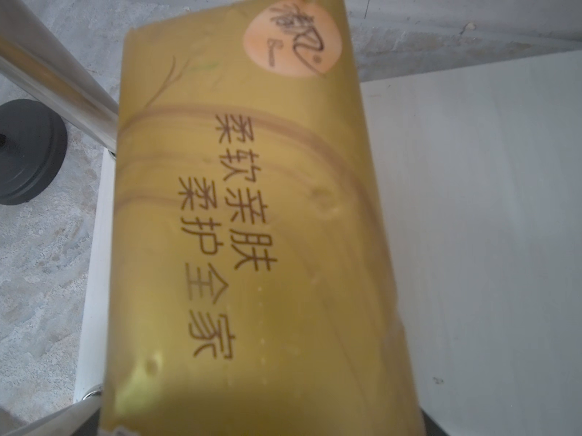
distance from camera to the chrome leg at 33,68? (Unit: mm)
About 100 millimeters.
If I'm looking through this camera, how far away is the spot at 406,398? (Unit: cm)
About 6.2 centimeters.
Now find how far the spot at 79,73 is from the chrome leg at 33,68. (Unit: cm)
About 2.1 centimeters.
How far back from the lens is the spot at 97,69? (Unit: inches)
About 10.6 inches.
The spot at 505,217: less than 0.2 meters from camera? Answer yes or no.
Yes.
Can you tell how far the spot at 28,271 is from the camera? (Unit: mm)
About 214 millimeters.
